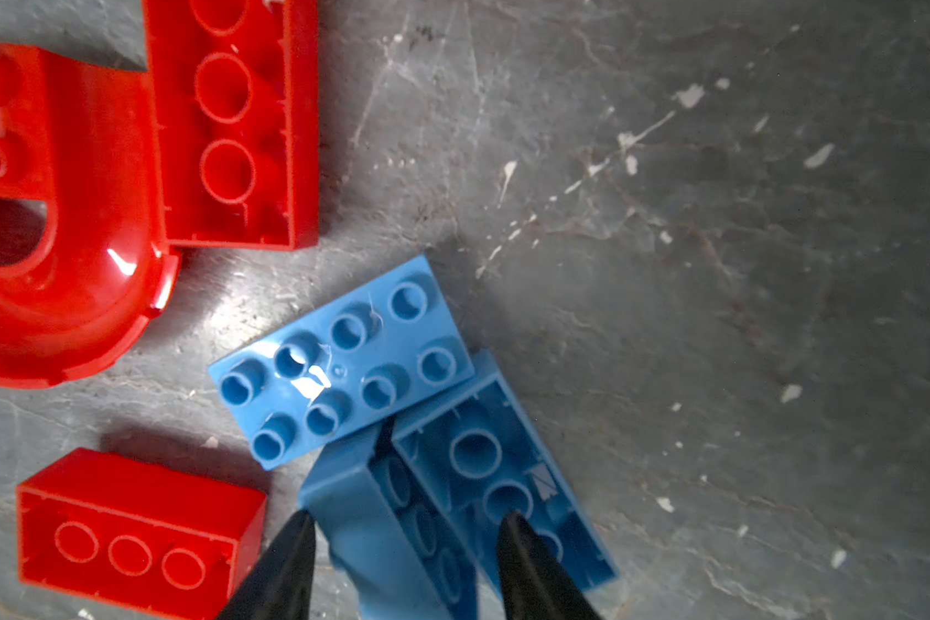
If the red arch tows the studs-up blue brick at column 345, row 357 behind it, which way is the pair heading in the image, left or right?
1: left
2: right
1
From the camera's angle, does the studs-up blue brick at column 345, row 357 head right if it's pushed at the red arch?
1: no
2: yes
1
